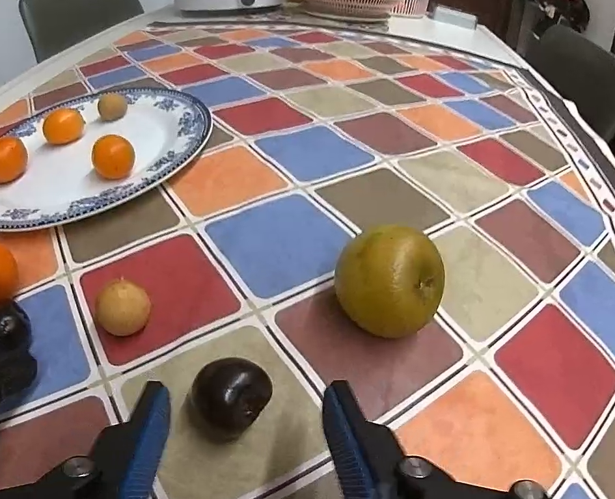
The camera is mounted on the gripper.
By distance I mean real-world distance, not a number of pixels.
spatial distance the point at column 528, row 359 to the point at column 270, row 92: 0.330 meters
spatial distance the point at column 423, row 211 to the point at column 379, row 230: 0.098 meters
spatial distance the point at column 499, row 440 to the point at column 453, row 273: 0.097 meters
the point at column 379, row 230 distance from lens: 0.168 meters
